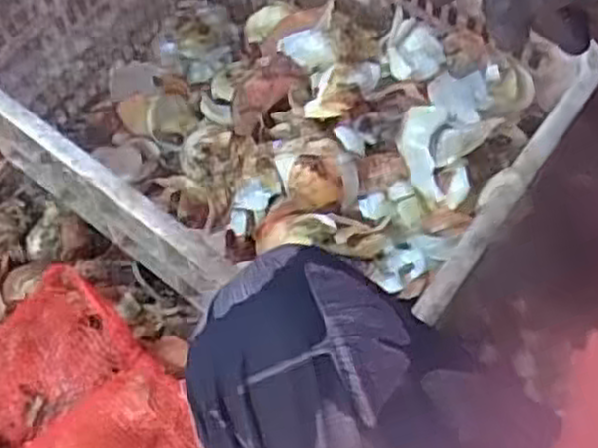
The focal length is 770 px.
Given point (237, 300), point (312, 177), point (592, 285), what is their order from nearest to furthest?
point (237, 300), point (312, 177), point (592, 285)

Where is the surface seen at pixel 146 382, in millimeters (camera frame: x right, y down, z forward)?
(-141, 145, 713)

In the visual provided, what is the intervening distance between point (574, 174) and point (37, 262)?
586mm

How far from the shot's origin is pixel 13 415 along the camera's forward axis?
69.6 cm

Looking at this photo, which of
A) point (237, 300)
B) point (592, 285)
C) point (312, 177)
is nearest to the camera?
point (237, 300)

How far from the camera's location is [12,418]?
0.696 metres

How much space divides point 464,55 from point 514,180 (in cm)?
17.7

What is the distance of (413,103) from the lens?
665 mm

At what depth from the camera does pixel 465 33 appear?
27.67 inches

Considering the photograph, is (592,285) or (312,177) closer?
(312,177)

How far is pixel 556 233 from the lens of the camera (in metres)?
0.855

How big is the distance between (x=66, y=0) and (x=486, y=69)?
446mm

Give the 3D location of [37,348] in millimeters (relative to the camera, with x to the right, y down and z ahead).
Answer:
(-239, 114, 702)

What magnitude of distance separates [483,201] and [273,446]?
0.301 meters

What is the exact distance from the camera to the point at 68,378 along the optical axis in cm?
70.7

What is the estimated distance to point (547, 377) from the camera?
79.4 centimetres

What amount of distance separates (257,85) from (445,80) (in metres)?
0.170

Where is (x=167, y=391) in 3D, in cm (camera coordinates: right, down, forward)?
(-11.3, 14.2, 65.9)

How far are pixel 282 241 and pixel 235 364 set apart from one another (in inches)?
10.98

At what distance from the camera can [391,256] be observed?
63.5cm

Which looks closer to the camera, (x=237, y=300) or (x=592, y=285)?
(x=237, y=300)

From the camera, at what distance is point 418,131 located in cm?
64.5
